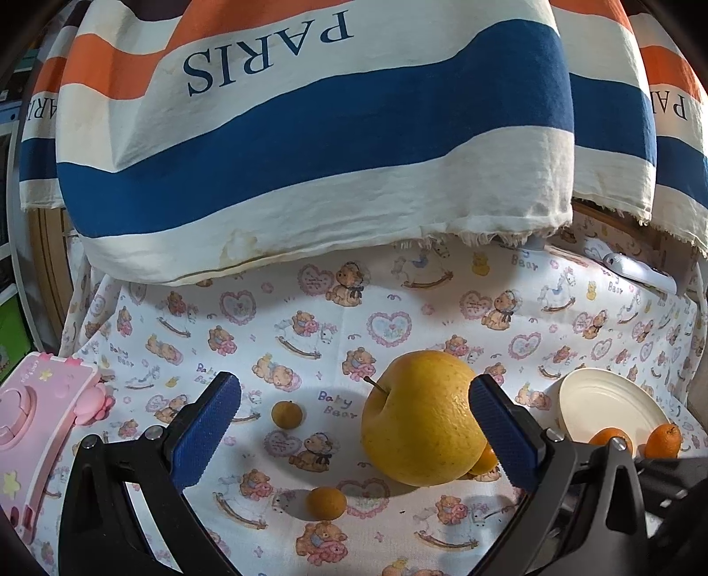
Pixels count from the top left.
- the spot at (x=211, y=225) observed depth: 15.5 cm
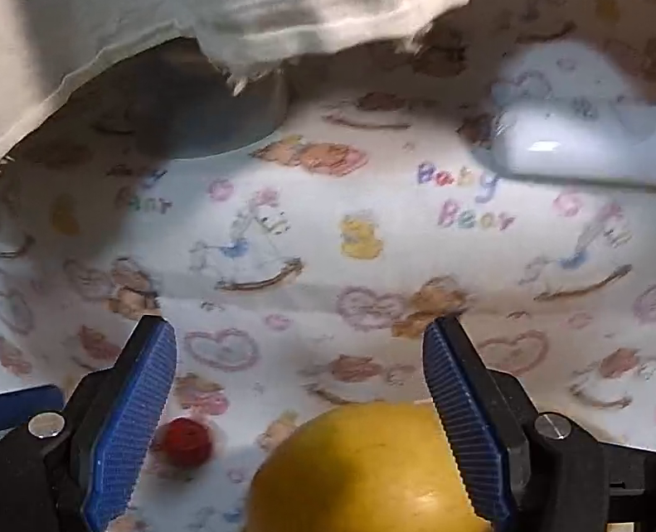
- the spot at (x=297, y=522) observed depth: 14.7 cm
